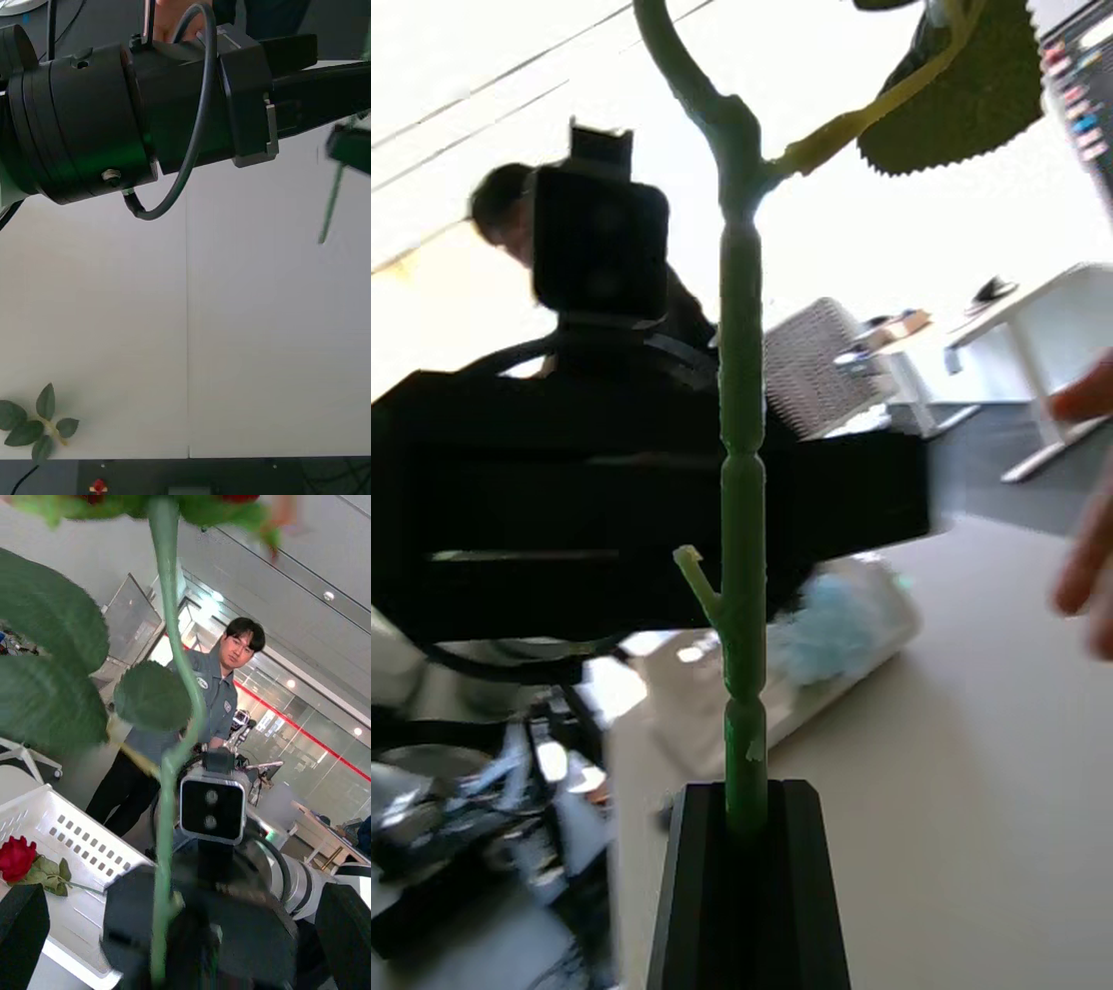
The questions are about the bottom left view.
lens-to-spot at pixel (337, 743) distance - 5.07 metres
the stem at pixel (164, 804) distance from viewpoint - 0.12 metres
the spot at pixel (182, 918)-the spot at pixel (303, 568) closer to camera - the spot at pixel (182, 918)
distance from the spot at pixel (345, 720) to the stem at pixel (164, 804) - 5.60 metres
more distant: the spot at pixel (345, 720) or the spot at pixel (135, 969) - the spot at pixel (345, 720)
larger camera distance the spot at pixel (356, 522) or the spot at pixel (296, 756) - the spot at pixel (296, 756)
